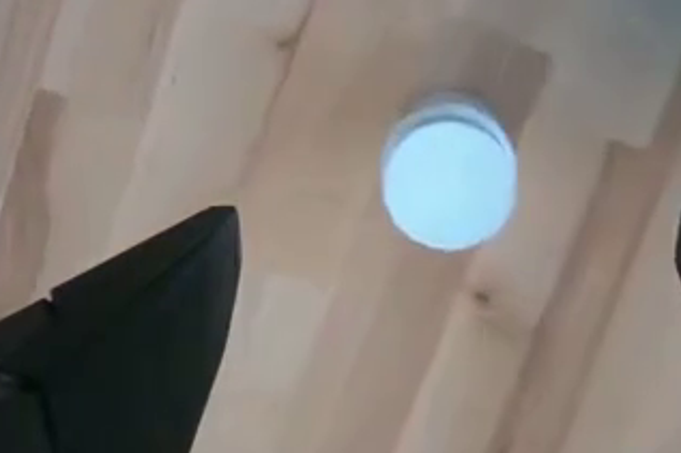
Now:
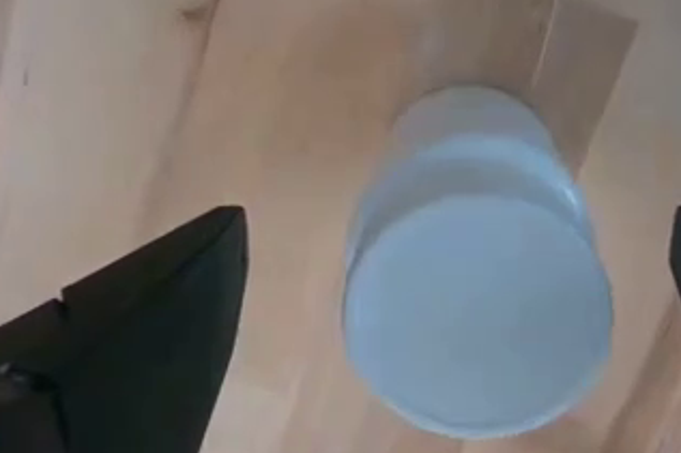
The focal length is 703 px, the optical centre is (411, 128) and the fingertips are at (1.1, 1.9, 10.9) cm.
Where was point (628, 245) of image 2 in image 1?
[549, 195]
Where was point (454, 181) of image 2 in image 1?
[443, 122]
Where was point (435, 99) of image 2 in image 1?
[430, 98]
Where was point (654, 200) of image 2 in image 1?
[565, 168]
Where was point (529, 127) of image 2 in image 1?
[487, 114]
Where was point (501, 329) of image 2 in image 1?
[463, 193]
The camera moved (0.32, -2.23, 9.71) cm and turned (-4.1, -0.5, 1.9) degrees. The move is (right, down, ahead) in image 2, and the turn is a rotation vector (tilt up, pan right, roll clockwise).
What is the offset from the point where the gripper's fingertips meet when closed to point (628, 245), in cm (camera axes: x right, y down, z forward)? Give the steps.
In image 1: (549, 195)
Lens distortion: small
Corrected for the turn = (549, 195) rotated by (4.1, 0.5, -1.9) degrees = (556, 140)
Shift in y = 140 - 245 = -105 px
Pixels from centre = 140 - 128 = 12 px
Depth = (focal length · move down - pixels from centre · move ahead) / shift = (703 · (-2.23) - 12 · 9.71) / (-105) = (-1567.69 - 116.52) / (-105) = -1684.21 / (-105) = 16.0 cm
Right of the camera = (x - centre x) · depth / focal length = (628 - 411) · 16.0 / 703 = 4.9 cm
Down from the camera = (y - centre y) · depth / focal length = (245 - 128) · 16.0 / 703 = 2.7 cm
From the fingertips = (right, down, depth) - fingertips = (4.9, 2.7, 16.0) - (1.1, 1.9, 10.9) = (3.8, 0.8, 5.1) cm
Between the fingers? no
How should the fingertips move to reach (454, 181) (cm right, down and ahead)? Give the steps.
In image 1: (443, 122)
Lens distortion: small
Corrected for the turn = (443, 122) rotated by (4.1, 0.5, -1.9) degrees = (448, 70)
Shift in y = 70 - 181 = -111 px
Pixels from centre = 70 - 128 = -58 px
Depth = (focal length · move down - pixels from centre · move ahead) / shift = (703 · (-2.23) - (-58) · 9.71) / (-111) = (-1567.69 - (-563.18)) / (-111) = -1004.51 / (-111) = 9.0 cm
Right of the camera = (x - centre x) · depth / focal length = (454 - 411) · 9.0 / 703 = 0.6 cm
Down from the camera = (y - centre y) · depth / focal length = (181 - 128) · 9.0 / 703 = 0.7 cm
From the fingertips = (right, down, depth) - fingertips = (0.6, 0.7, 9.0) - (1.1, 1.9, 10.9) = (-0.5, -1.2, -1.9) cm
Between the fingers? maybe
